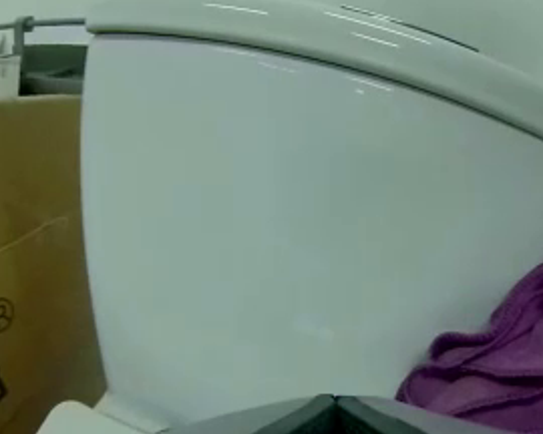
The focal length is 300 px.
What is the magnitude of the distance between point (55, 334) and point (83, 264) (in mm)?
89

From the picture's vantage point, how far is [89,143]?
0.601ft

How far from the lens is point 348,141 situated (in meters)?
0.140

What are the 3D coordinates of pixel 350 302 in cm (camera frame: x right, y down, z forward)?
(4.5, 4.9, 16.5)

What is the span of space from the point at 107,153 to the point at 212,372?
16.6cm

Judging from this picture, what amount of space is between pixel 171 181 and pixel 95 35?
99 millimetres

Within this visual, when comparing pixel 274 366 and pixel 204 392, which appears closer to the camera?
pixel 274 366

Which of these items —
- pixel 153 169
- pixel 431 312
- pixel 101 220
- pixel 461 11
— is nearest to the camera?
pixel 431 312

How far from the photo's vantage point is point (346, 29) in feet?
0.408

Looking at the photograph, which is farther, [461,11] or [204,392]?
[461,11]

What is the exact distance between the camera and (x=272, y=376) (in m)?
0.198

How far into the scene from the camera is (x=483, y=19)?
0.260m

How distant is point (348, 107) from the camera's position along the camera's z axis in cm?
13.5

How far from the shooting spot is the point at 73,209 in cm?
32.4

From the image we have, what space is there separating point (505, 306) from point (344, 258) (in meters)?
0.098

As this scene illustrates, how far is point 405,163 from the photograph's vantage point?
135mm

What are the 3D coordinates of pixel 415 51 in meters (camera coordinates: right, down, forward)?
(0.061, -0.076, 0.119)

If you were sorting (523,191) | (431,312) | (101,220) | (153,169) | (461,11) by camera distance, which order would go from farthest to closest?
(461,11)
(101,220)
(153,169)
(431,312)
(523,191)

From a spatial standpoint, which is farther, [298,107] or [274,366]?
[274,366]

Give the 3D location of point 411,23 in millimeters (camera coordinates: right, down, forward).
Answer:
(144, -220, 287)

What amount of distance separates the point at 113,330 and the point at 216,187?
0.158 meters

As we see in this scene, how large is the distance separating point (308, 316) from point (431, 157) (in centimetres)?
11.4

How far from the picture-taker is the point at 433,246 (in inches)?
5.59
